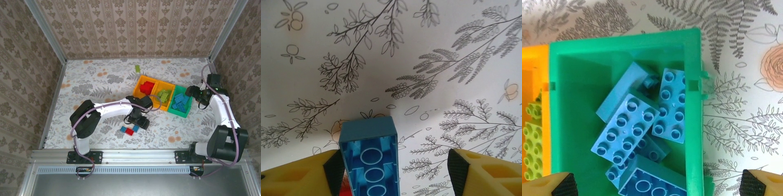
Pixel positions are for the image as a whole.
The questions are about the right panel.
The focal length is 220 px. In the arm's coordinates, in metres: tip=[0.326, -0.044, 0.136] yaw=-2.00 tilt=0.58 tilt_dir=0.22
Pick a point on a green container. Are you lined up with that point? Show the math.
Green container: at (695, 131)
Where the gripper would land: (685, 155)
Offset right in the picture ≈ 0.008 m
Offset up in the picture ≈ 0.015 m
Picture right, in the arm's axes = (cos(yaw), sin(yaw)) = (cos(-2.00), sin(-2.00)) = (-0.416, -0.909)
Picture up, in the arm's axes = (-sin(yaw), cos(yaw)) = (0.909, -0.416)
Move = offset right · picture right + offset up · picture up = 0.008 · (-0.416, -0.909) + 0.015 · (0.909, -0.416) = (0.010, -0.014) m
New position = tip + move = (0.326, -0.044) + (0.010, -0.014) = (0.336, -0.058) m
Distance to move = √(0.010² + (-0.014)²) = 0.017 m
Lined up (within 0.02 m)? 0.017 < 0.02, so yes
